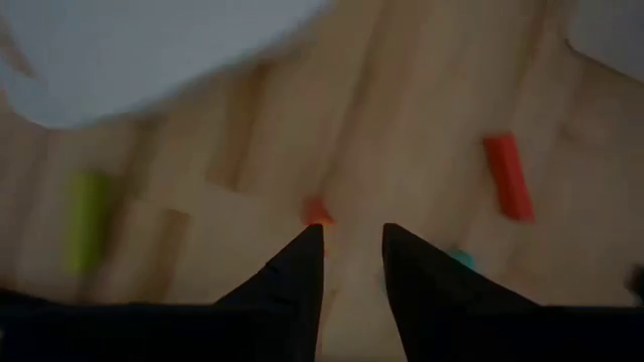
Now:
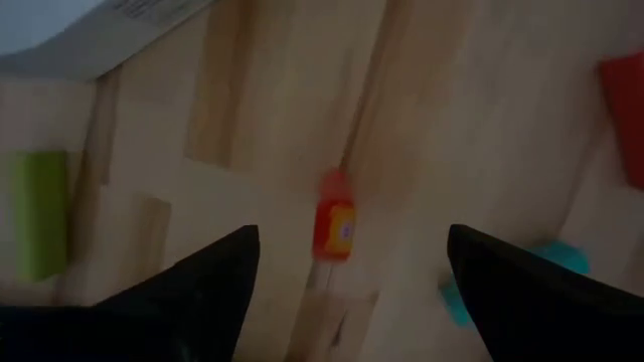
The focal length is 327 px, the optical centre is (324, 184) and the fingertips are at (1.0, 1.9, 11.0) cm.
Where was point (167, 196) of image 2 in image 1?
[188, 210]
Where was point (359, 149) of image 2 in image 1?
[333, 182]
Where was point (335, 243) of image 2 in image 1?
[325, 248]
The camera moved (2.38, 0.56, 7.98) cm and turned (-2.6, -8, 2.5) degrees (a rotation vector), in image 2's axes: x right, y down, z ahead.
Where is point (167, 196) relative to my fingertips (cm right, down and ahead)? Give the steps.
Same point in image 1: (188, 210)
Lens distortion: small
With the camera's turn undone = (188, 210) rotated by (2.6, 8, -2.5) degrees = (240, 199)
Parallax in x = 240 - 167 = 73 px
Pixels from centre = 240 - 324 = -84 px
Depth = (focal length * move right - pixels from centre * move ahead) / parallax = (327 * 2.38 - (-84) * 7.98) / 73 = (778.26 - (-670.32)) / 73 = 1448.58 / 73 = 19.8 cm
Right of the camera = (x - centre x) * depth / focal length = (167 - 324) * 19.8 / 327 = -9.5 cm
Down from the camera = (y - centre y) * depth / focal length = (196 - 184) * 19.8 / 327 = 0.7 cm
From the fingertips = (right, down, depth) - fingertips = (-9.5, 0.7, 19.8) - (1.0, 1.9, 11.0) = (-10.5, -1.2, 8.8) cm
Would closing now pinch that exact spot? no
